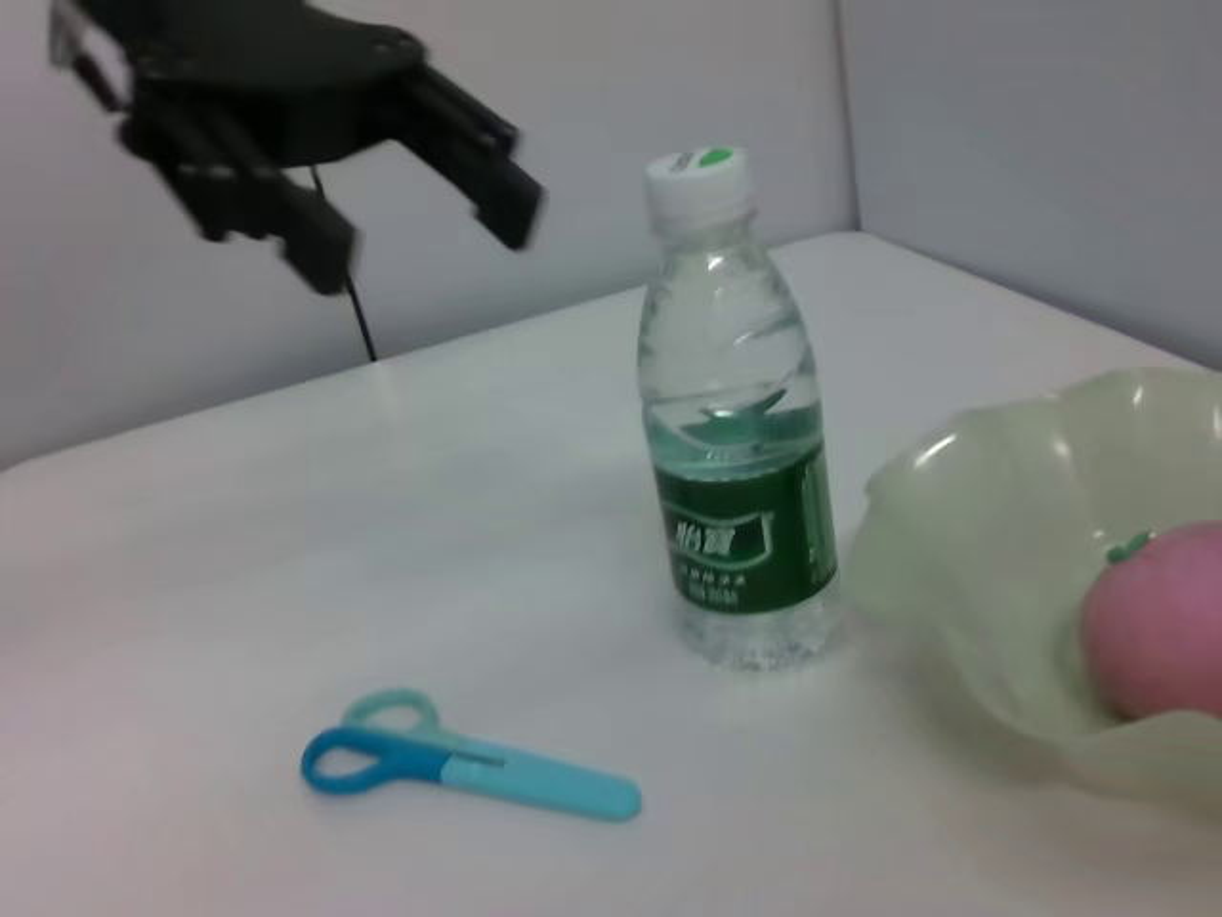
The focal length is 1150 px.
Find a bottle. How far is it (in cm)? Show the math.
Position in the image: (741, 480)
Endpoints: (690, 151), (772, 667)
Apparent size = √((772 - 690)² + (667 - 151)²) = 522 px
Physical size ≈ 17.6 cm
Distance = focal length × physical size / apparent size = 1150 × 17.6 / 522 = 38.8 cm
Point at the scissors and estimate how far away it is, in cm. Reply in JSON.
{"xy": [468, 772], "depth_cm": 37.7}
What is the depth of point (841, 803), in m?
0.35
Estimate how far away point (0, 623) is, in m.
0.53
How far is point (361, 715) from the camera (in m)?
0.42
